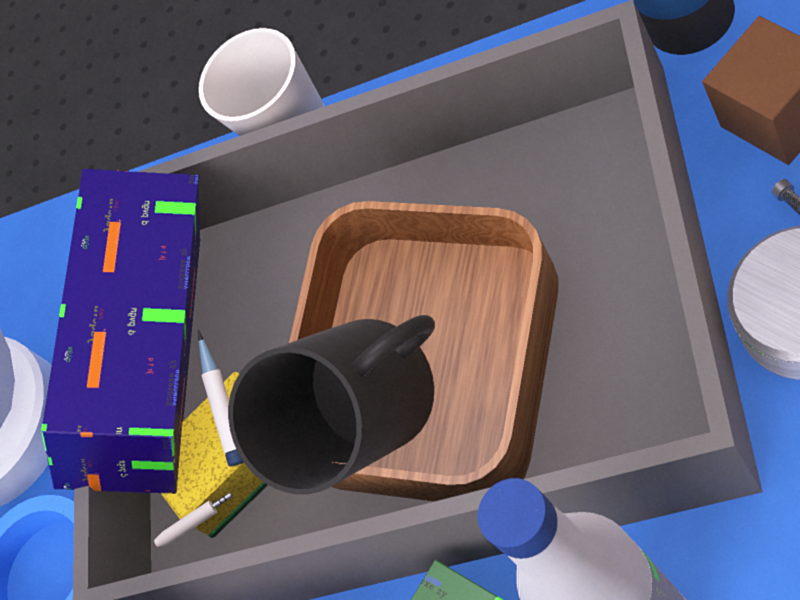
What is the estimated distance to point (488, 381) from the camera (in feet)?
2.922

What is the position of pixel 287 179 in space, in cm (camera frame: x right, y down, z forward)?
(-7.8, -8.3, 101.8)

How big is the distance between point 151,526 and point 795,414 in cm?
41.8

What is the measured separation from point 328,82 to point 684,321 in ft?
3.704

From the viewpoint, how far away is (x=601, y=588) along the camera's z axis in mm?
664

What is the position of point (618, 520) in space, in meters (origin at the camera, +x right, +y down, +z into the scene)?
(0.123, 0.125, 0.834)

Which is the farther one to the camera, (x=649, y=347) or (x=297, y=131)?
(x=297, y=131)

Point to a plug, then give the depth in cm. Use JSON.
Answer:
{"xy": [190, 521], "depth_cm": 90.5}

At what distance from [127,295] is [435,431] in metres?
0.210

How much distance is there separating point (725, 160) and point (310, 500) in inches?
13.19

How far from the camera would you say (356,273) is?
945 mm

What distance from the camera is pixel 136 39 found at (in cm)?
211.8

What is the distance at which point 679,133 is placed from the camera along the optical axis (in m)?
0.939

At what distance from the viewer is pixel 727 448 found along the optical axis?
75.8 cm

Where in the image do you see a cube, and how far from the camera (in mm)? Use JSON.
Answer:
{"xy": [760, 89], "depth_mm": 866}

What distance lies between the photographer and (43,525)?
1003 millimetres

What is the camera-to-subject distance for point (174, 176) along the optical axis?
977 mm

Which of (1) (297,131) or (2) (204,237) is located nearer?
(1) (297,131)

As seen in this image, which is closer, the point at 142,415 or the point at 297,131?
the point at 142,415
